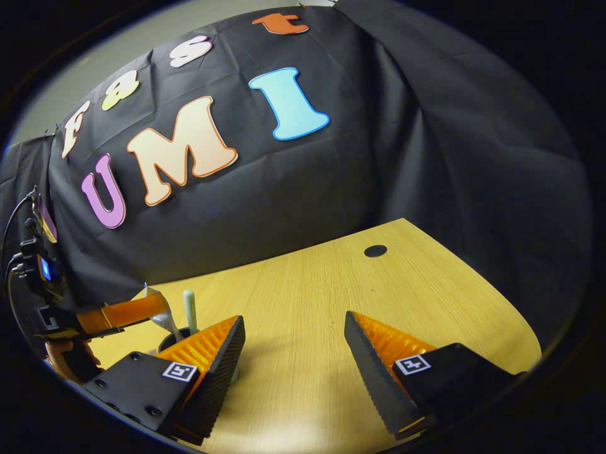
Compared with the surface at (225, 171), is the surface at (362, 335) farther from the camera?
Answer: No.
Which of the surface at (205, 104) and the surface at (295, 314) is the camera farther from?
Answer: The surface at (205, 104).
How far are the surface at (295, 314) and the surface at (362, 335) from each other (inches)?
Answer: 9.2 inches.
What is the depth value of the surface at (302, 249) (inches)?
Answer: 23.7 inches.
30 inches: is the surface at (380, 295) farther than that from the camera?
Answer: No.
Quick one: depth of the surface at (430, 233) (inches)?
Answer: 22.9 inches.
